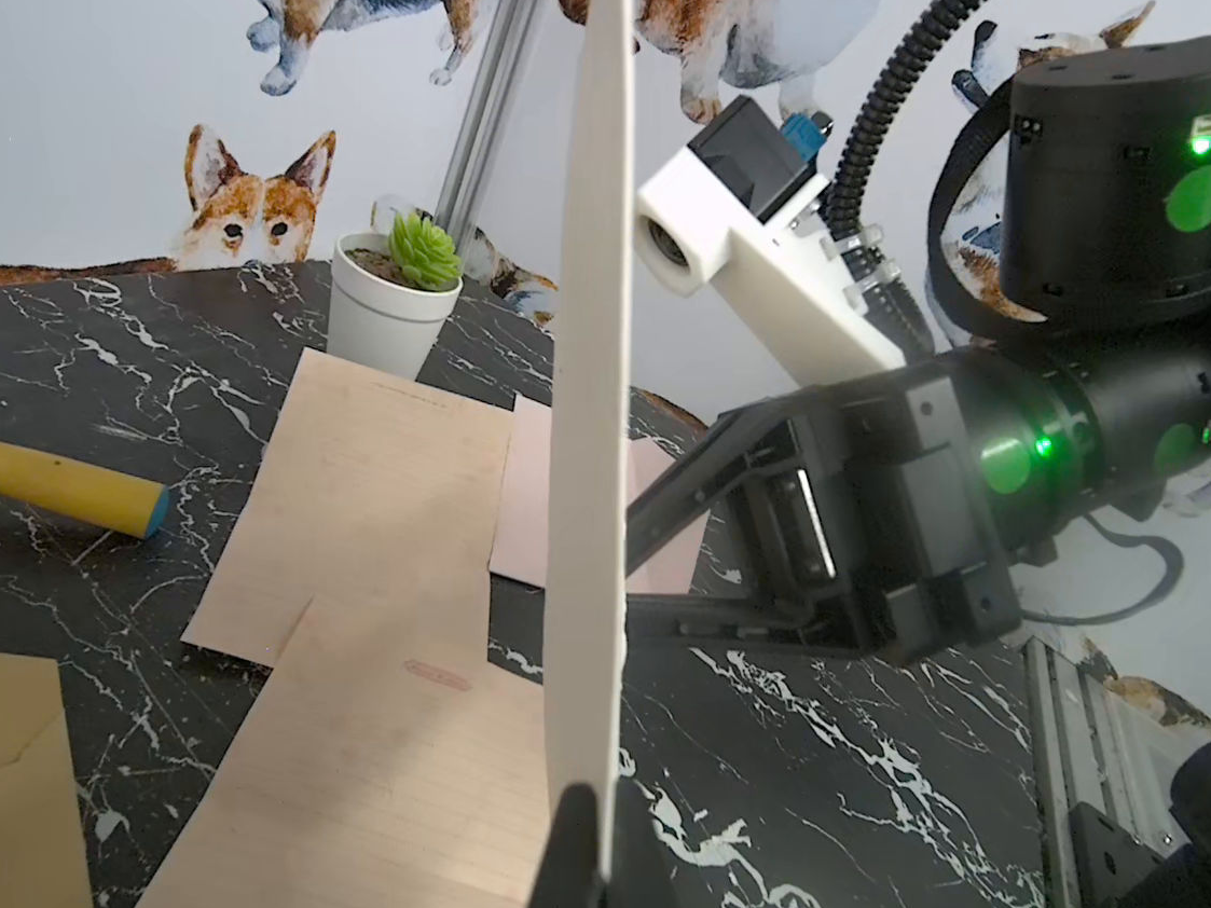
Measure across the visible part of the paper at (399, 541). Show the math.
Physical size: about 13.6 cm
Edge pixels: (251, 496), (487, 569)
Apparent size = sqrt((487 - 251)^2 + (569 - 496)^2) = 247 px
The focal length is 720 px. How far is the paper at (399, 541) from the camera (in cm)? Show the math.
Depth = focal length * physical size / apparent size = 720 * 13.6 / 247 = 39.6 cm
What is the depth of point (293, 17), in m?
0.570
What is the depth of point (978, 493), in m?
0.162
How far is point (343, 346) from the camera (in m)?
0.516
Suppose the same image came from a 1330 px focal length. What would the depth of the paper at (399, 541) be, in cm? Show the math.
Depth = focal length * physical size / apparent size = 1330 * 13.6 / 247 = 73.2 cm
